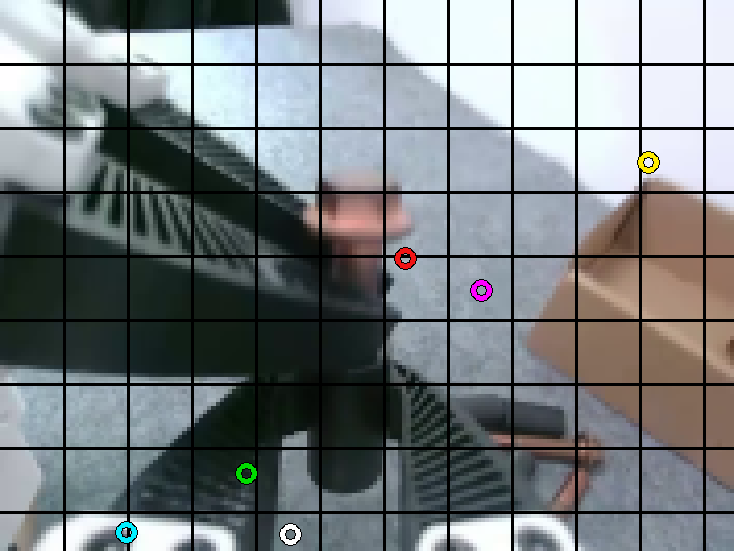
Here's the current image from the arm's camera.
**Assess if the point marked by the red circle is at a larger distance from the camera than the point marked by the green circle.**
Yes

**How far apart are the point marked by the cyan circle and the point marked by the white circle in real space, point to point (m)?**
0.185

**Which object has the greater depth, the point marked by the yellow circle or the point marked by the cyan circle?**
point marked by the yellow circle

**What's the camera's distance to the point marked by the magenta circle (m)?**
0.375

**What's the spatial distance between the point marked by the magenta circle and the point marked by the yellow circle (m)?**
0.233

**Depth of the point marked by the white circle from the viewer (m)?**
0.233

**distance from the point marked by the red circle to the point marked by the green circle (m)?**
0.305

